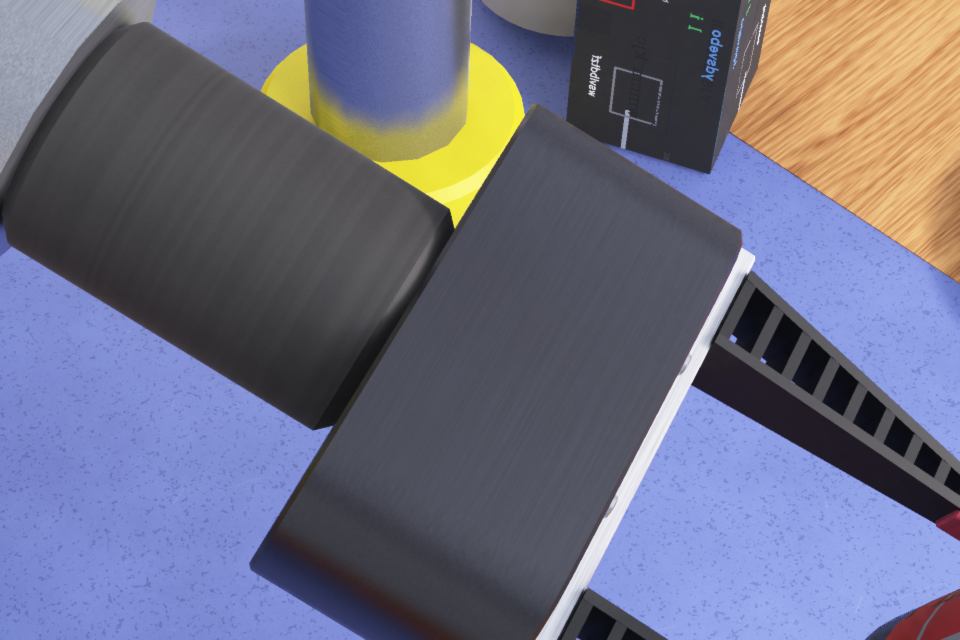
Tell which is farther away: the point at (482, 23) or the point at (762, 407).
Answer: The point at (482, 23).
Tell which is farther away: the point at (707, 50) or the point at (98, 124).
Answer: The point at (707, 50).
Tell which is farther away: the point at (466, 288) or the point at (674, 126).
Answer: The point at (674, 126).
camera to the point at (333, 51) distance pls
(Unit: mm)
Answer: Approximately 695 mm.
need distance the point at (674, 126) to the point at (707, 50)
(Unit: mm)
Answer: Approximately 46 mm.
